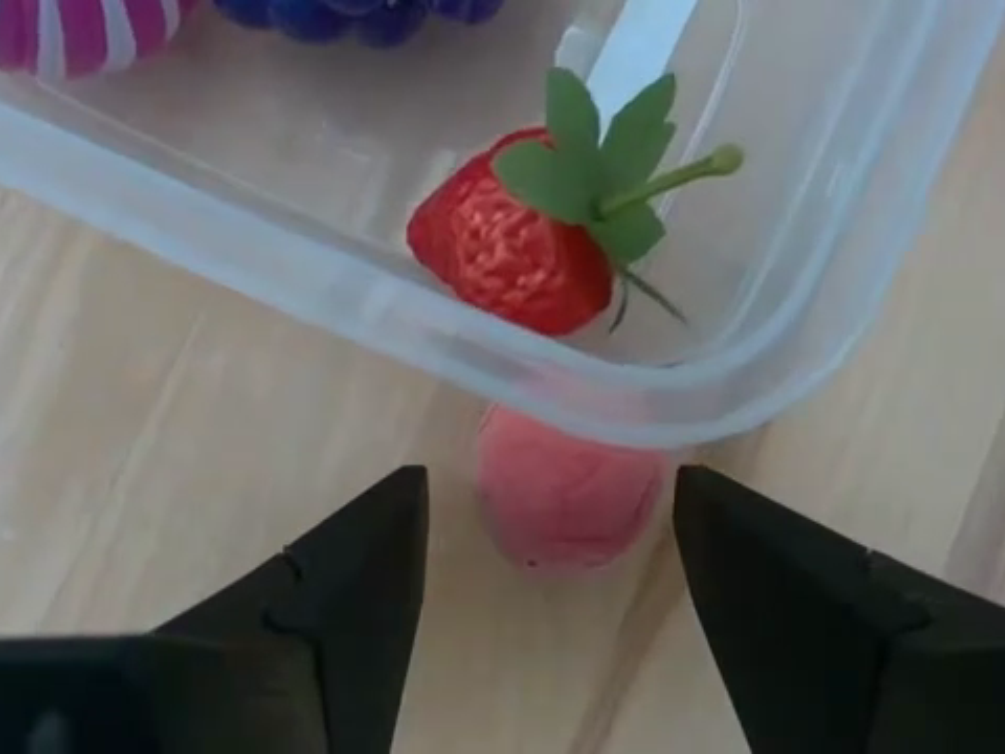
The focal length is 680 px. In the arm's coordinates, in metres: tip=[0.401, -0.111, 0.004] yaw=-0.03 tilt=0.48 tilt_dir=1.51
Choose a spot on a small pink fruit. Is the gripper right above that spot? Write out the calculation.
Small pink fruit: at (564, 493)
Spot straight below the gripper: (557, 502)
Error right in the picture ≈ -0.001 m
Error up in the picture ≈ 0.002 m
Picture right, in the arm's axes = (cos(yaw), sin(yaw)) = (cos(-0.03), sin(-0.03)) = (1.000, -0.030)
Picture up, in the arm's axes = (-sin(yaw), cos(yaw)) = (0.030, 1.000)
Move = error right × picture right + error up × picture up = -0.001 × (1.000, -0.030) + 0.002 × (0.030, 1.000) = (-0.001, 0.002) m
Goal = tip + move = (0.401, -0.111) + (-0.001, 0.002) = (0.400, -0.109) m
Distance to move = √((-0.001)² + 0.002²) = 0.002 m
Lined up (within 0.02 m)? 0.002 < 0.02, so yes
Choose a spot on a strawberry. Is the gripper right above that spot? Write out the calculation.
Strawberry: at (518, 235)
Spot straight below the gripper: (557, 502)
Error right in the picture ≈ -0.007 m
Error up in the picture ≈ 0.037 m
Picture right, in the arm's axes = (cos(yaw), sin(yaw)) = (cos(-0.03), sin(-0.03)) = (1.000, -0.030)
Picture up, in the arm's axes = (-sin(yaw), cos(yaw)) = (0.030, 1.000)
Move = error right × picture right + error up × picture up = -0.007 × (1.000, -0.030) + 0.037 × (0.030, 1.000) = (-0.006, 0.037) m
Goal = tip + move = (0.401, -0.111) + (-0.006, 0.037) = (0.395, -0.074) m
Distance to move = √((-0.006)² + 0.037²) = 0.037 m
Lined up (within 0.02 m)? 0.037 ≥ 0.02, so no
